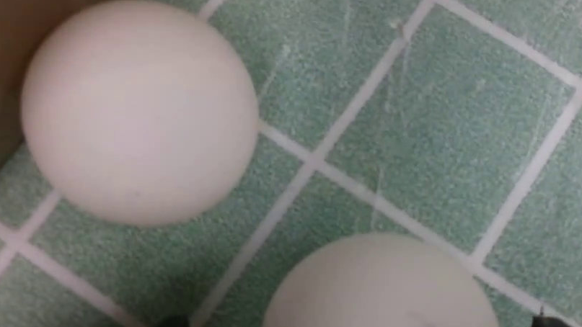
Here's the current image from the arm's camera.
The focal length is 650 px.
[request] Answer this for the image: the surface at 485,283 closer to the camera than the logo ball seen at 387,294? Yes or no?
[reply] no
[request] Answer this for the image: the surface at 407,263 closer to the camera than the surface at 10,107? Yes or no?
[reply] yes
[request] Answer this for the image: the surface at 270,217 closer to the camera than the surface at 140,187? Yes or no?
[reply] no
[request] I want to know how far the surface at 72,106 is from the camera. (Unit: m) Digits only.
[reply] 0.101
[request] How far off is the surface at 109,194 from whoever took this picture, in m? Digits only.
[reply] 0.101
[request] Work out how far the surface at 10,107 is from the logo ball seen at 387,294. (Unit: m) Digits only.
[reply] 0.078
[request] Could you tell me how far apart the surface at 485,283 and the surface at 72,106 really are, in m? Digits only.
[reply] 0.082
